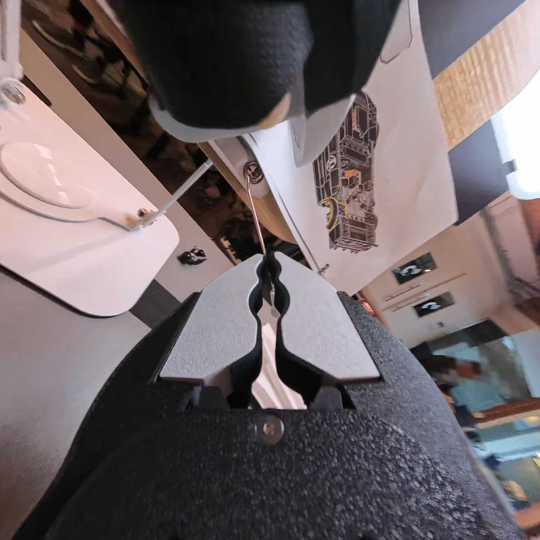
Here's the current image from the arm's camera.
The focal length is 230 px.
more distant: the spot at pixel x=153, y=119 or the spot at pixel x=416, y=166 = The spot at pixel x=153, y=119.
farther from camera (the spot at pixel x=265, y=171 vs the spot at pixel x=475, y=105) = The spot at pixel x=475, y=105.
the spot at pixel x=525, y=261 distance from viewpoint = 4.21 m.
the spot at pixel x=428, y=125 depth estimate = 0.14 m.
